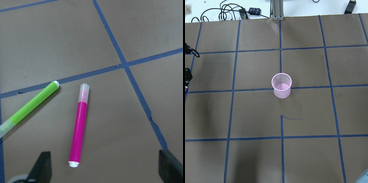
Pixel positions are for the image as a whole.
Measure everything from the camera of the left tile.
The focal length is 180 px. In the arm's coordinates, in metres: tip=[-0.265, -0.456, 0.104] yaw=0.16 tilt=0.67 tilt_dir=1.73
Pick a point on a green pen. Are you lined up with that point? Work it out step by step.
Green pen: pixel (24, 110)
Where the gripper would land, going straight down: (100, 172)
Error right in the picture ≈ -0.118 m
Error up in the picture ≈ 0.091 m
Picture right, in the arm's axes = (cos(yaw), sin(yaw)) = (cos(0.16), sin(0.16)) = (0.987, 0.159)
Picture up, in the arm's axes = (-sin(yaw), cos(yaw)) = (-0.159, 0.987)
Move = error right × picture right + error up × picture up = -0.118 × (0.987, 0.159) + 0.091 × (-0.159, 0.987) = (-0.131, 0.071) m
Target = tip + move = (-0.265, -0.456) + (-0.131, 0.071) = (-0.396, -0.385) m
Distance to move = √((-0.131)² + 0.071²) = 0.149 m
Lined up (within 0.02 m)? 0.149 ≥ 0.02, so no
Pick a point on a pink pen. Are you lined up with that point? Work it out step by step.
Pink pen: pixel (78, 125)
Where the gripper would land, going straight down: (100, 172)
Error right in the picture ≈ -0.031 m
Error up in the picture ≈ 0.064 m
Picture right, in the arm's axes = (cos(yaw), sin(yaw)) = (cos(0.16), sin(0.16)) = (0.987, 0.159)
Picture up, in the arm's axes = (-sin(yaw), cos(yaw)) = (-0.159, 0.987)
Move = error right × picture right + error up × picture up = -0.031 × (0.987, 0.159) + 0.064 × (-0.159, 0.987) = (-0.041, 0.058) m
Target = tip + move = (-0.265, -0.456) + (-0.041, 0.058) = (-0.306, -0.398) m
Distance to move = √((-0.041)² + 0.058²) = 0.071 m
Lined up (within 0.02 m)? 0.071 ≥ 0.02, so no
